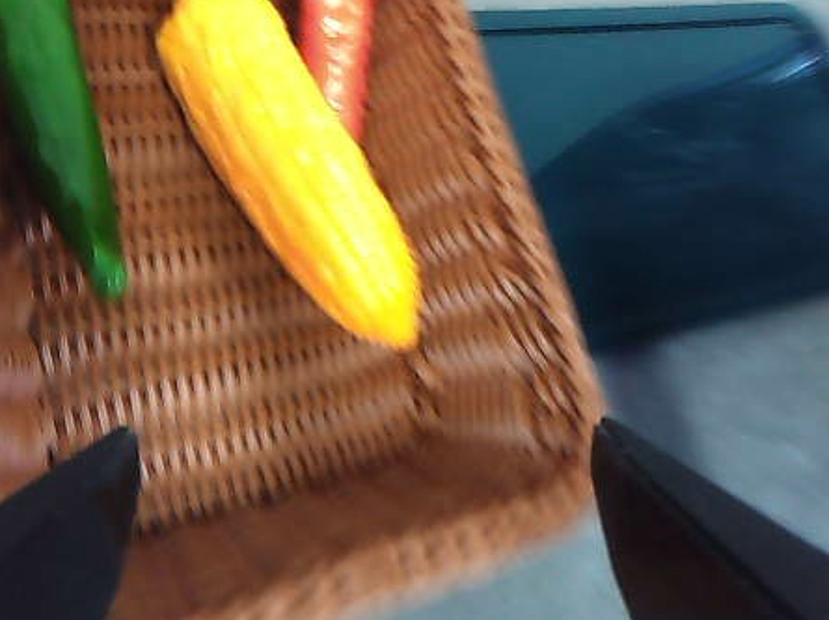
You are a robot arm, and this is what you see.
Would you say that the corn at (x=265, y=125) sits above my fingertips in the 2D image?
yes

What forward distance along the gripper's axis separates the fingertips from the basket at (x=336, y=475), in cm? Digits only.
14

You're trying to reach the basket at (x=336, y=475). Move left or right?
left

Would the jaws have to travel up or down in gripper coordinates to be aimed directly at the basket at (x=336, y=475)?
down

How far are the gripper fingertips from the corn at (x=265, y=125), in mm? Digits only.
171

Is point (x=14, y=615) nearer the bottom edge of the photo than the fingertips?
yes

